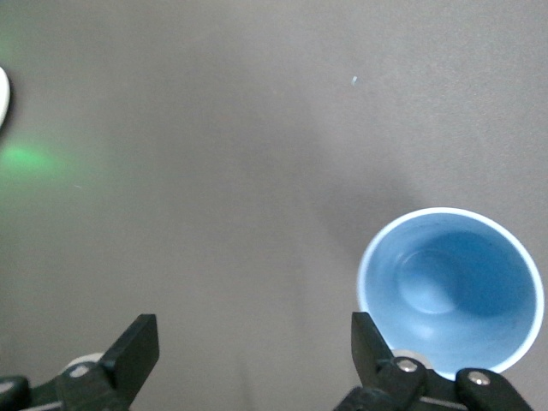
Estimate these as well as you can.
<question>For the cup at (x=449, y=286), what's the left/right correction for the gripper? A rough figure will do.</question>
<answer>14 cm right</answer>
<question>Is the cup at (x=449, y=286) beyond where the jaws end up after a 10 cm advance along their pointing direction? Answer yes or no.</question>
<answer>No</answer>
